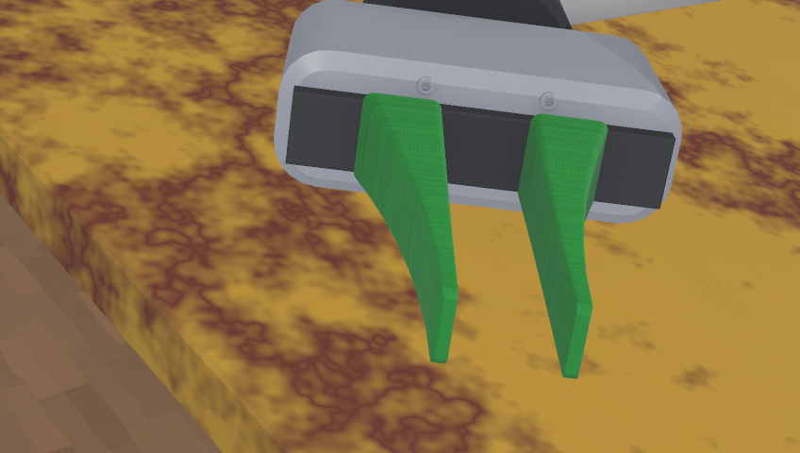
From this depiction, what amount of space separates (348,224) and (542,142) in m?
0.230

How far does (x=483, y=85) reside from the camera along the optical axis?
39.1cm

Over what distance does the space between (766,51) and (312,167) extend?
0.537 meters

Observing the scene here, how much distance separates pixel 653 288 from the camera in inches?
23.64

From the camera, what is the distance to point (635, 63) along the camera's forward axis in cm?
42.0

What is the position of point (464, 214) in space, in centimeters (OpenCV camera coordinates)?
(2.8, -0.5, 61.8)

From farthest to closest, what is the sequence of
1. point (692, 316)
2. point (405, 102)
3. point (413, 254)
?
point (692, 316), point (405, 102), point (413, 254)

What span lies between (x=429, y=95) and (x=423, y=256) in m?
0.082

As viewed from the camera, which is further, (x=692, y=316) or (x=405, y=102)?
(x=692, y=316)

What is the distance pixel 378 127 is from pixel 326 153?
25mm

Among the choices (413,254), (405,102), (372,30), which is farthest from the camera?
(372,30)

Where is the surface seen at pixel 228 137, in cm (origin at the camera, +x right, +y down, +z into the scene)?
(-7.6, -3.9, 63.1)

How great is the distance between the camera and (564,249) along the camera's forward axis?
0.314 m

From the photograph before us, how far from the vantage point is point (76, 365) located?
1.782 m

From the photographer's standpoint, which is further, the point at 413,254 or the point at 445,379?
the point at 445,379

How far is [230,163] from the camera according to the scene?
2.008 ft

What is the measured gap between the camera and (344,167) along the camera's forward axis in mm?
392

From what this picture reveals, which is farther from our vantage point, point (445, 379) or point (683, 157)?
point (683, 157)

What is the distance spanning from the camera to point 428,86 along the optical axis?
389 millimetres

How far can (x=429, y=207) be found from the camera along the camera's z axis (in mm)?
325

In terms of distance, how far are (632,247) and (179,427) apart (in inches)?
46.56

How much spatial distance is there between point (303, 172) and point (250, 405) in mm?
113

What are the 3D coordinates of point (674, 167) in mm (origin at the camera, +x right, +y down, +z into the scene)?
(78, -17, 404)
